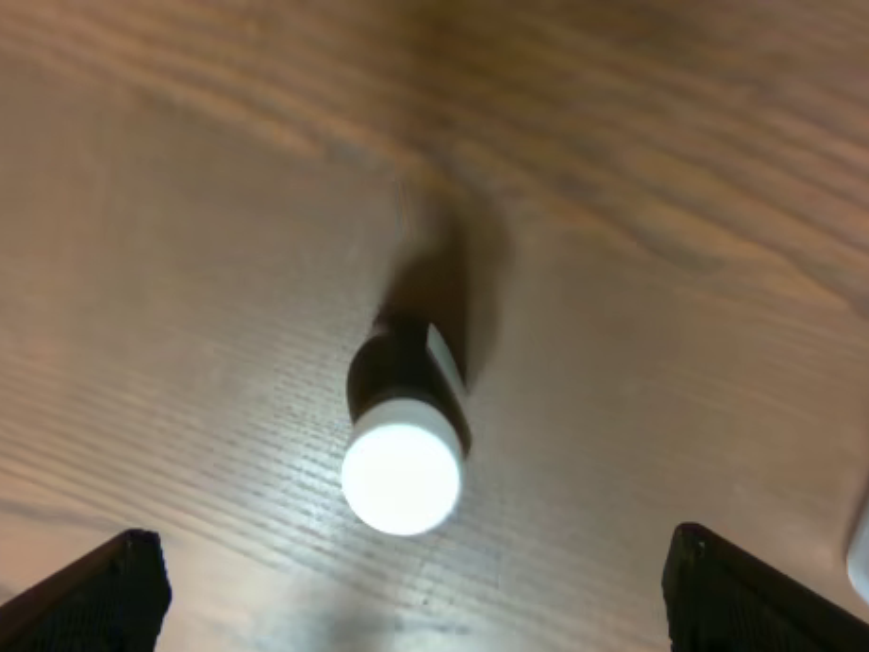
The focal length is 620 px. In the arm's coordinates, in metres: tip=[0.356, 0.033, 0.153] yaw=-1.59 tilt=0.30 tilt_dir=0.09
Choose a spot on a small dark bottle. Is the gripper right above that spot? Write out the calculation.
Small dark bottle: at (408, 445)
Spot straight below the gripper: (402, 449)
Gap right in the picture: about 0.002 m
Gap up in the picture: about 0.001 m
Picture right, in the arm's axes = (cos(yaw), sin(yaw)) = (cos(-1.59), sin(-1.59)) = (-0.019, -1.000)
Picture up, in the arm's axes = (-sin(yaw), cos(yaw)) = (1.000, -0.019)
Move = gap right * picture right + gap up * picture up = 0.002 * (-0.019, -1.000) + 0.001 * (1.000, -0.019) = (0.001, -0.002) m
Target = tip + move = (0.356, 0.033) + (0.001, -0.002) = (0.357, 0.031) m
Length of the move = sqrt(0.001^2 + (-0.002)^2) = 0.002 m
Lined up (within 0.02 m)? 0.002 < 0.02, so yes
